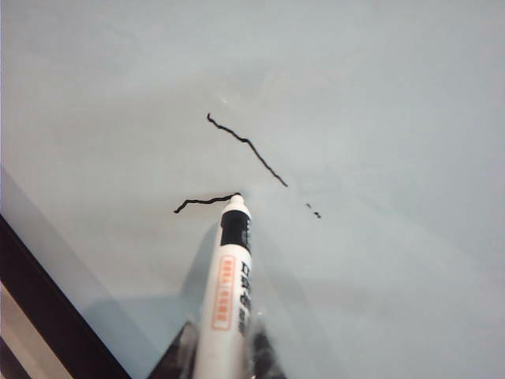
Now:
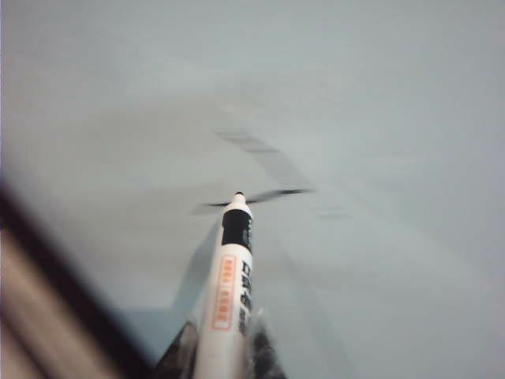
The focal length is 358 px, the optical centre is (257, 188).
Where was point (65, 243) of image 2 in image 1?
[33, 244]
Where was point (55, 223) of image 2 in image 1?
[21, 222]
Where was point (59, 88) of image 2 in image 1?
[14, 77]
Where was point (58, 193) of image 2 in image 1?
[21, 191]
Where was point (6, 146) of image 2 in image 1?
out of view
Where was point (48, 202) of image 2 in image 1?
[12, 200]
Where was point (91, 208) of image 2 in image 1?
[55, 206]
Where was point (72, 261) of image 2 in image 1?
[41, 263]
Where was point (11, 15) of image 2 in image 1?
out of view
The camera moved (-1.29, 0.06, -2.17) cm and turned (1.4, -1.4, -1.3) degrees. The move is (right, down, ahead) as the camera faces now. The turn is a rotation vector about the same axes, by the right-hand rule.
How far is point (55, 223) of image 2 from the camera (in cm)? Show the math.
In image 1: (21, 222)
Lens distortion: small
With the camera's turn undone = (21, 222) rotated by (-1.4, 1.4, 1.3) degrees = (32, 225)
Parallax in x = 32 - 55 = -23 px
Pixels from centre = 32 - 257 = -225 px
Depth = (focal length * move right - pixels from centre * move ahead) / parallax = (358 * (-1.29) - (-225) * (-2.17)) / (-23) = (-461.82 - 488.25) / (-23) = -950.07 / (-23) = 41.3 cm
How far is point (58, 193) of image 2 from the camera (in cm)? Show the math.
In image 1: (21, 191)
Lens distortion: small
With the camera's turn undone = (21, 191) rotated by (-1.4, 1.4, 1.3) degrees = (33, 194)
Parallax in x = 33 - 58 = -25 px
Pixels from centre = 33 - 257 = -224 px
Depth = (focal length * move right - pixels from centre * move ahead) / parallax = (358 * (-1.29) - (-224) * (-2.17)) / (-25) = (-461.82 - 486.08) / (-25) = -947.9 / (-25) = 37.9 cm
